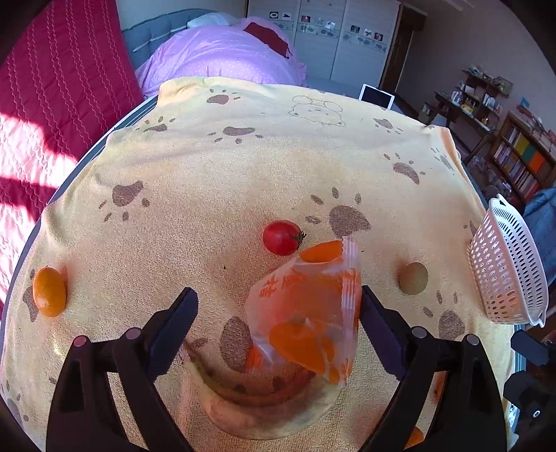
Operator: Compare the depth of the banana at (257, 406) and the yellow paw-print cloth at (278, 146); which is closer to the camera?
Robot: The banana.
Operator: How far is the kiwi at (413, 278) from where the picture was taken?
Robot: Roughly 15.2 cm.
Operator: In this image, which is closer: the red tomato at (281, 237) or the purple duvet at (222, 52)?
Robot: The red tomato.
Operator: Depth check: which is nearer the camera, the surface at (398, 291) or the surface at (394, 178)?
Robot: The surface at (398, 291).
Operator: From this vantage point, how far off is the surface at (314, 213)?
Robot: Roughly 20.2 cm.
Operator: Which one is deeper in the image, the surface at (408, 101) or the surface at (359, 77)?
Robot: The surface at (408, 101).
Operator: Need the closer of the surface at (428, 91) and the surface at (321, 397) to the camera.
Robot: The surface at (321, 397).
